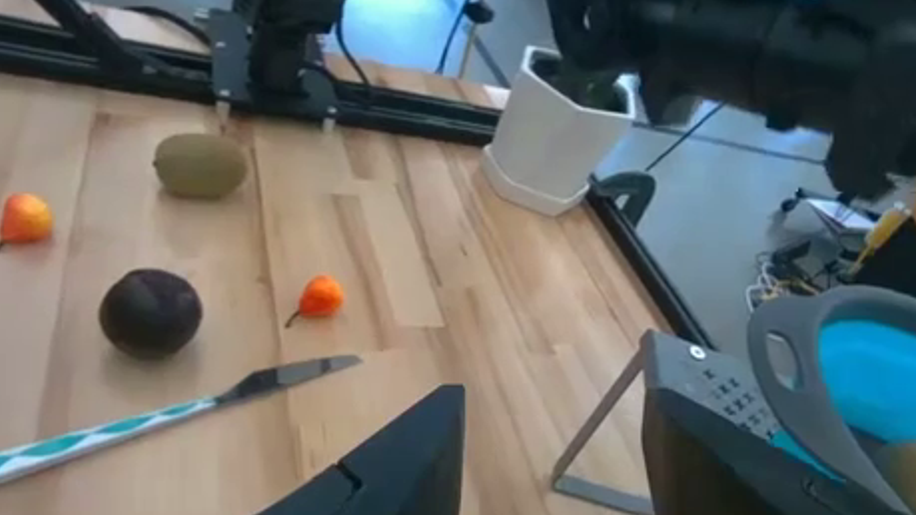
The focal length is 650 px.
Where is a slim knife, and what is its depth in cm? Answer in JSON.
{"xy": [12, 464], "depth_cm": 33.5}
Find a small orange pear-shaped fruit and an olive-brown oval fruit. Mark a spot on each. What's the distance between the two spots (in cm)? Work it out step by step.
Small orange pear-shaped fruit: at (24, 214), depth ≈ 44.0 cm
Olive-brown oval fruit: at (202, 166), depth ≈ 53.2 cm
Difference across the image ≈ 9.4 cm
Depth difference = 53.2 - 44.0 = 9.2 cm
Total distance = sqrt(difference across the image^2 + depth difference^2) = sqrt(9.4^2 + 9.2^2) = 13.2 cm
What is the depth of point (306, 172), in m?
0.637
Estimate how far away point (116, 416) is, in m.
0.385
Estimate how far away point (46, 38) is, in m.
0.610
